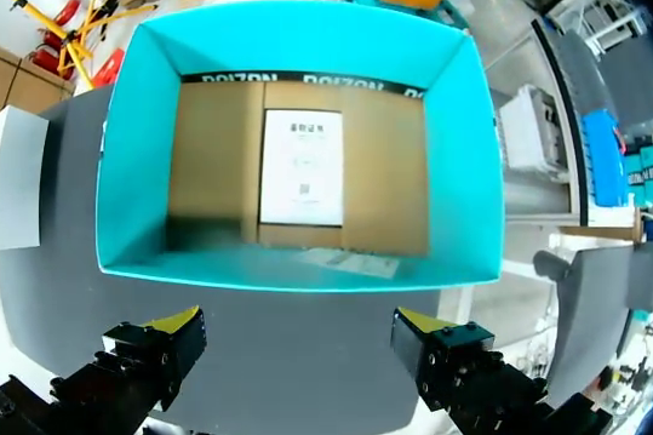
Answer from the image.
[request] How much is the width of the paper sheet?
A) 23.5 centimetres
B) 11.1 centimetres
C) 50.1 centimetres
D) 5.2 centimetres
[reply] B
[request] Could you estimate how far the teal cardboard box is from the camera?
A) 6.9 centimetres
B) 13.0 centimetres
C) 24.7 centimetres
[reply] C
